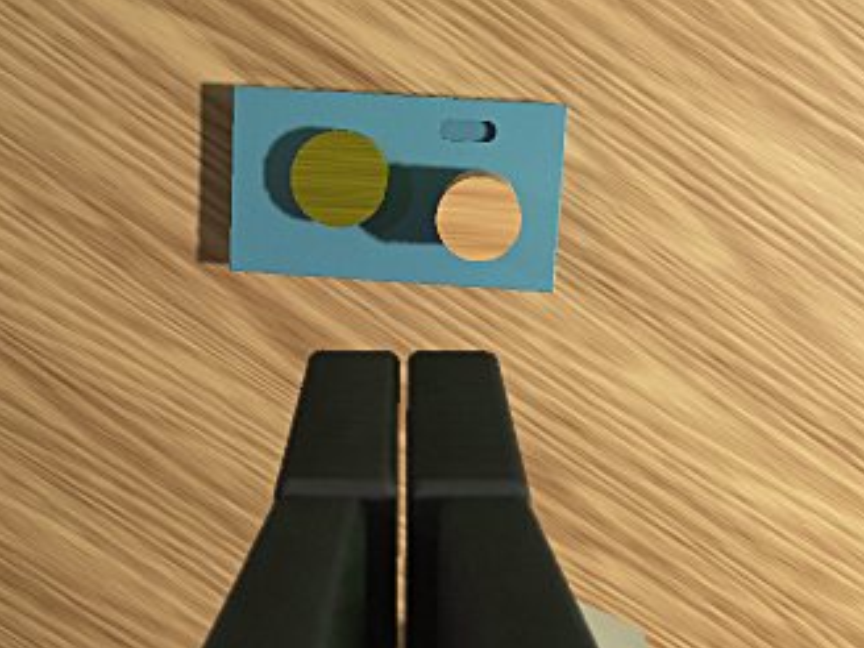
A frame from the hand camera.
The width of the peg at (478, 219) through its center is 2.4 centimeters.
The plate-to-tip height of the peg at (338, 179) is 1.1 centimeters.
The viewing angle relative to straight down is 14°.
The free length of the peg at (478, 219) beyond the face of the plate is 2.9 centimeters.
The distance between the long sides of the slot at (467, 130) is 0.7 centimeters.
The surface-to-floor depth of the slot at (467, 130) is 0.4 centimeters.
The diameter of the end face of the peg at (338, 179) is 3.0 centimeters.
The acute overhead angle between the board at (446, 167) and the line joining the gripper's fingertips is 3°.
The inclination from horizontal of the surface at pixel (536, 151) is 0°.
